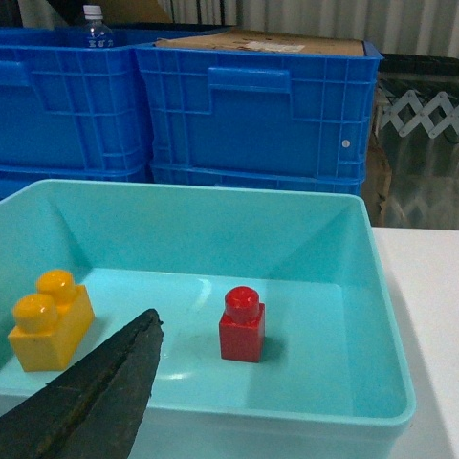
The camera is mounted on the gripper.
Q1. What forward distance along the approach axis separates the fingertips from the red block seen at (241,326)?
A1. 13.8 cm.

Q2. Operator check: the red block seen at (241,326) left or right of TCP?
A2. Left.

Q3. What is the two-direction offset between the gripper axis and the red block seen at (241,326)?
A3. 4.6 cm to the left; 13.0 cm down.

